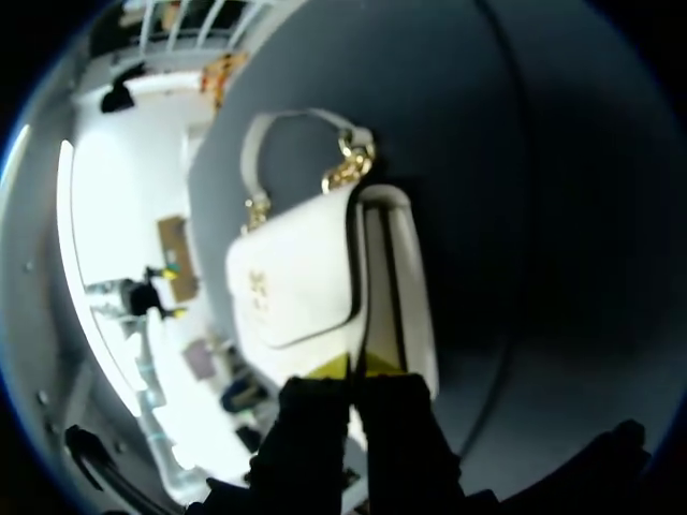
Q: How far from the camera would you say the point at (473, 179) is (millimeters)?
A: 87
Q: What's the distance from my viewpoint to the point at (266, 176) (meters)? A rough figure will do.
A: 0.21
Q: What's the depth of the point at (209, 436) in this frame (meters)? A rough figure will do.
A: 2.38
